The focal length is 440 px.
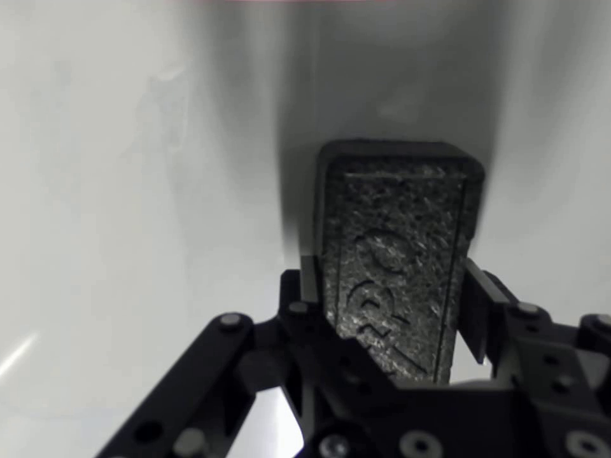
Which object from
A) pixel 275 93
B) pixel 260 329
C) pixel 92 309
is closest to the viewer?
pixel 260 329

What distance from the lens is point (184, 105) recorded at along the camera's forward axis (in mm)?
145

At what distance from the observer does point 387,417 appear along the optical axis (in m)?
0.081

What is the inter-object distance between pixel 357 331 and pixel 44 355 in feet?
0.427

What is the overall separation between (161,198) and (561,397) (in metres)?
0.131

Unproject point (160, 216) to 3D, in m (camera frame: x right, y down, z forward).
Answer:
(-0.053, -0.005, 0.158)

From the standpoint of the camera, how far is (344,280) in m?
0.142

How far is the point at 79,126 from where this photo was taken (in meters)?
0.147

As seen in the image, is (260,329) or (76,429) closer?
(260,329)

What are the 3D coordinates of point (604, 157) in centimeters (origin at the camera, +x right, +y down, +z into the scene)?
(10.5, -2.5, 15.4)

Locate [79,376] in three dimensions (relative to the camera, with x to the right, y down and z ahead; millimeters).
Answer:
(-95, 62, 182)

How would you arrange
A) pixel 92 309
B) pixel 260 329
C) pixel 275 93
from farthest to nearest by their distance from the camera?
1. pixel 92 309
2. pixel 275 93
3. pixel 260 329

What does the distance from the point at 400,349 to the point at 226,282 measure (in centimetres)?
6.9

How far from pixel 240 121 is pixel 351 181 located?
0.148 ft

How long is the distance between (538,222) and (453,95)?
5.8 cm

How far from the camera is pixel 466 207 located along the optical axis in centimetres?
13.5

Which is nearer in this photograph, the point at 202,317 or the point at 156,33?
the point at 156,33

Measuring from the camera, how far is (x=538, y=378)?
8.9cm

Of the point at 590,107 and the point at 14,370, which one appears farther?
the point at 14,370

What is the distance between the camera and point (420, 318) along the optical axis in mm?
147

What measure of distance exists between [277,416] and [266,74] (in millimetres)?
144

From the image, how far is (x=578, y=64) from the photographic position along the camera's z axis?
0.144 m

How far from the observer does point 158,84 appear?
0.143 metres
